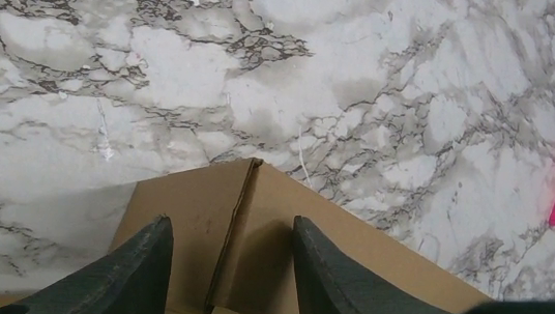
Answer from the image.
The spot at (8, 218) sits 0.175 m from the camera.
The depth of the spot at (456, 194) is 0.412 m.
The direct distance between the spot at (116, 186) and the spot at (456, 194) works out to 0.314 m.
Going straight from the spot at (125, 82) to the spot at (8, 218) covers 0.080 m.
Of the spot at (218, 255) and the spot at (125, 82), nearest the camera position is the spot at (218, 255).
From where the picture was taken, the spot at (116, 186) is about 0.206 m away.
